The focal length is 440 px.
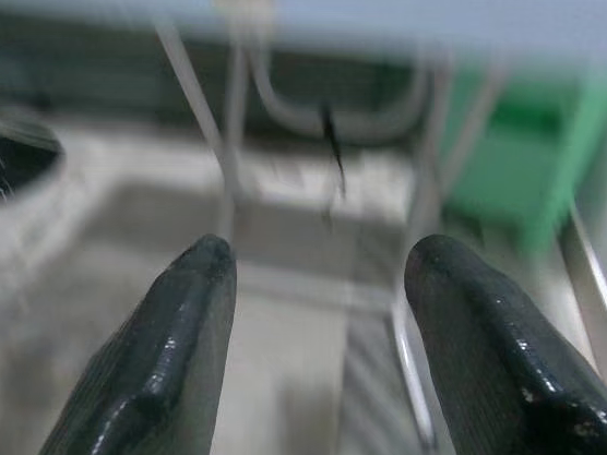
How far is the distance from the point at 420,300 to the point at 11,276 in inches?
43.40

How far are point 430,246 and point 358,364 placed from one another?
2.650ft

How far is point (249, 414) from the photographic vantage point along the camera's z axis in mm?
796

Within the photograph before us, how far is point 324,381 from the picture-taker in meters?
0.834

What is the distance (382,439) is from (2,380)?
0.710 metres

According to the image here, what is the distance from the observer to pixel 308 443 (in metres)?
0.770

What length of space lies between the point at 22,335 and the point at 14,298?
0.327 ft

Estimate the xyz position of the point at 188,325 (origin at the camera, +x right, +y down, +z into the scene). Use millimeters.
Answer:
(-17, 14, 65)

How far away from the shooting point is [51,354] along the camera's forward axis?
84.9 centimetres

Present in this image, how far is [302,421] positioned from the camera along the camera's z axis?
0.791 meters

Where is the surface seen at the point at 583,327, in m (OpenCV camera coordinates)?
(0.581, 0.208, 0.929)

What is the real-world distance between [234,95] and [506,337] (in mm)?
791

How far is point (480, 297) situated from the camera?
0.232 feet

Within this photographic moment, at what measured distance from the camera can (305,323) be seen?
909 mm

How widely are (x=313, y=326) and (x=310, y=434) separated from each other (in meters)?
0.206

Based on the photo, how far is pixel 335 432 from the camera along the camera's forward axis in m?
0.782

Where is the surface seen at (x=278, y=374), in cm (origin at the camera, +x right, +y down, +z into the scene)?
(-4.7, 27.9, 84.0)

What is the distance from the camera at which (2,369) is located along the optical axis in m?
0.830
